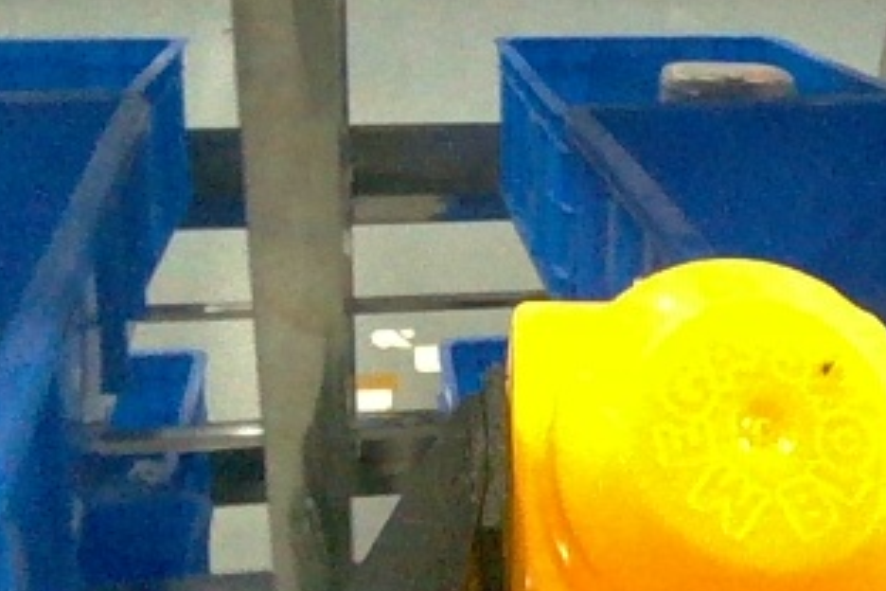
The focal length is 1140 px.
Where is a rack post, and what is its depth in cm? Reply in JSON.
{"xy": [282, 44], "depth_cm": 43.1}
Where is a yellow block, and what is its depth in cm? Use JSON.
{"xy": [739, 456], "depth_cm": 6.9}
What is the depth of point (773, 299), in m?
0.074
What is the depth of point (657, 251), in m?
0.621
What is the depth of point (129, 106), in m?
0.778
